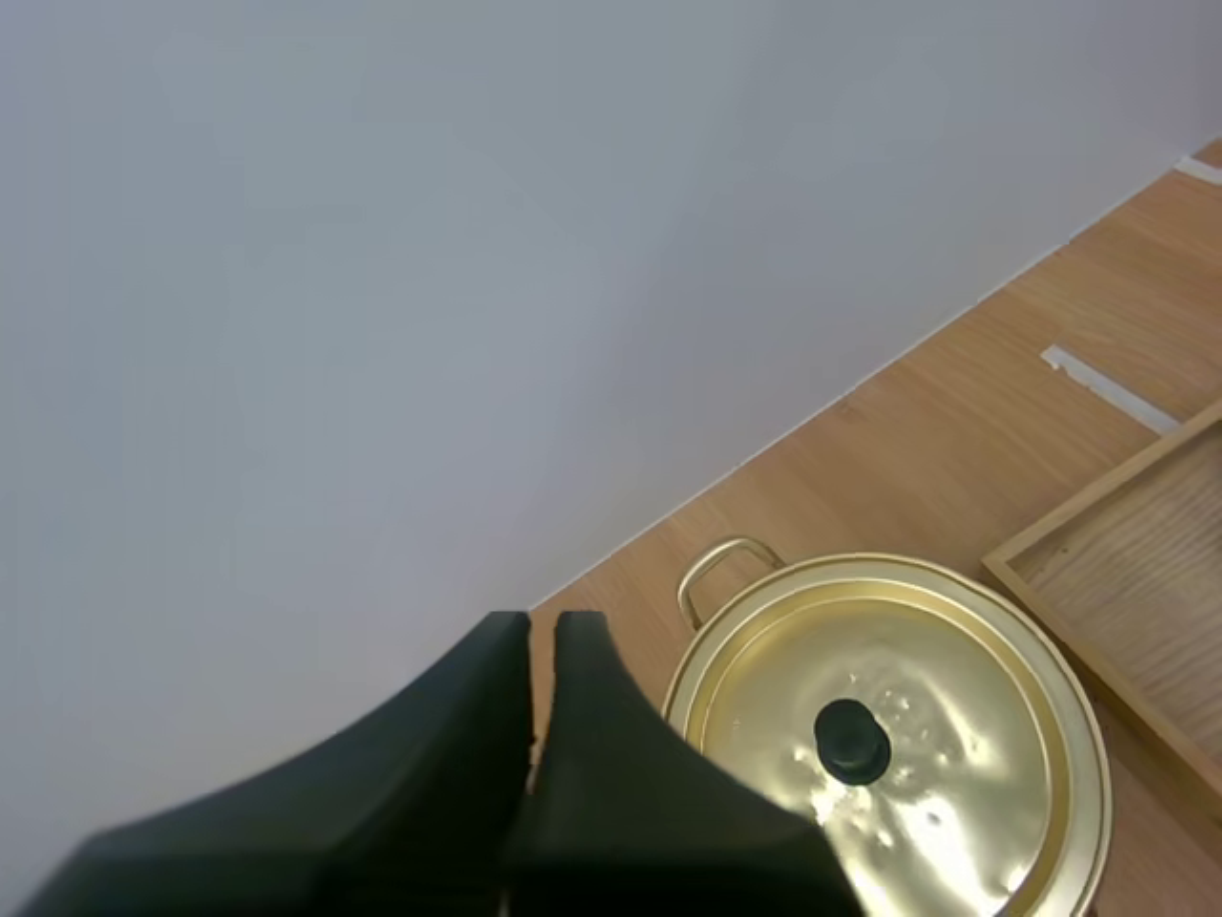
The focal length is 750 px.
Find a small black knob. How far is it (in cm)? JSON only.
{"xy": [850, 740], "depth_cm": 27.3}
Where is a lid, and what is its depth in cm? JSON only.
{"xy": [867, 688], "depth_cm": 30.5}
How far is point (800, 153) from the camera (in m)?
0.355
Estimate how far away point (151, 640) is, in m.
0.366
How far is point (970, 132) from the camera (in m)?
0.393
